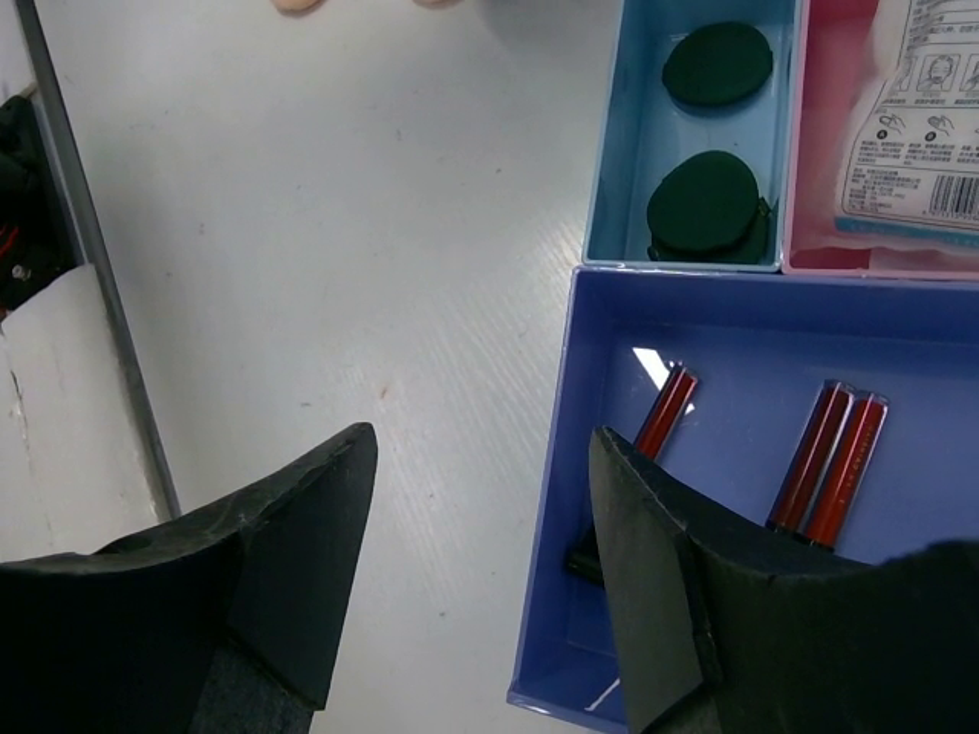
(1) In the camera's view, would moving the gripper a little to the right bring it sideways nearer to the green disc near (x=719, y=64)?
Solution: Yes.
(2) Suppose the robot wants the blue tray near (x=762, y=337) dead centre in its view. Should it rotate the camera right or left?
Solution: Right.
